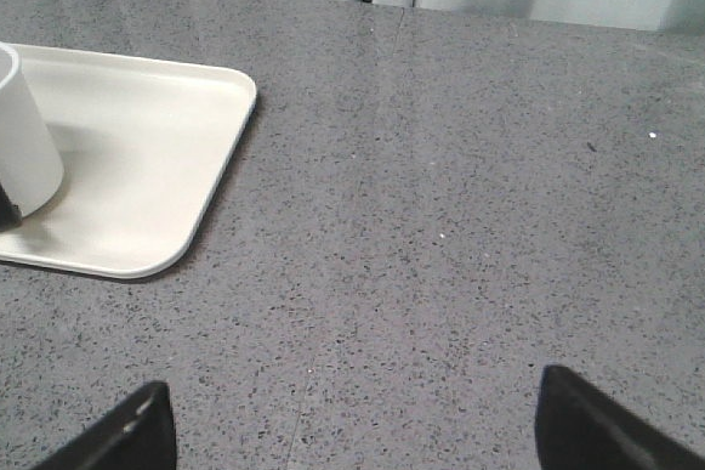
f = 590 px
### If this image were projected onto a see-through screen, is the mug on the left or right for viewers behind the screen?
right

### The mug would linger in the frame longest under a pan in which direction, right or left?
left

